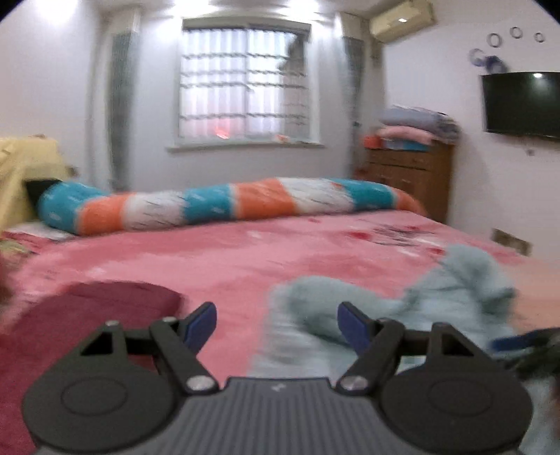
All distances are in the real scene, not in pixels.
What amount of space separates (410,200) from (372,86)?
1657mm

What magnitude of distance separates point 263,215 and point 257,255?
386 mm

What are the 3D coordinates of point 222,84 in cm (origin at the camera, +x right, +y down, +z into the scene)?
(-54.6, -154.2, 214.9)

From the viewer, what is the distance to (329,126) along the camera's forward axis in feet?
7.579

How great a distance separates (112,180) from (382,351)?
248.7 cm

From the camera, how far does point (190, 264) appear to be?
0.633 meters

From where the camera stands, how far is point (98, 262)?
62.8 cm

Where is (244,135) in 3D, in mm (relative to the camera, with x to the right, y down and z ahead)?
(-338, -1057, 2363)

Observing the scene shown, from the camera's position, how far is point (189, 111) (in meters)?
2.158

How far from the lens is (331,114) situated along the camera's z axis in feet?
7.457

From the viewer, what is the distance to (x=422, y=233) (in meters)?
0.821

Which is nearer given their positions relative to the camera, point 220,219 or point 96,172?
point 220,219

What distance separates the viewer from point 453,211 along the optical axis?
5.296 feet

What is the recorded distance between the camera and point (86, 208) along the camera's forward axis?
875mm

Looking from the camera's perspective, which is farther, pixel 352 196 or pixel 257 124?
pixel 257 124

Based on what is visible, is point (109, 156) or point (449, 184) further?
point (109, 156)

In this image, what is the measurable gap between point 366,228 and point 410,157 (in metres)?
1.209

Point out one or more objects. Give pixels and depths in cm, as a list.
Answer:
- pink bed (224, 259): 66.1 cm
